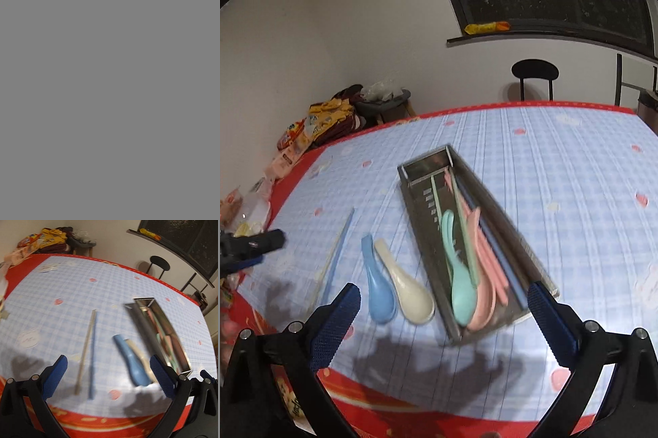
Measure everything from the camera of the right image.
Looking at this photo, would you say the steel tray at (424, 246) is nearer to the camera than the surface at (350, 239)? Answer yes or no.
yes
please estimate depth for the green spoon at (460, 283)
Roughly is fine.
Close to 0.18 m.
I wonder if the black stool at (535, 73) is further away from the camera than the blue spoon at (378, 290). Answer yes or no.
yes
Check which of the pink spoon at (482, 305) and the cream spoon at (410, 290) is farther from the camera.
The cream spoon is further away.
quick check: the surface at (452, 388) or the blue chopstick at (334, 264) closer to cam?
The surface at (452, 388), by the look of it.
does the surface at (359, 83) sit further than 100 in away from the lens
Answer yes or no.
no
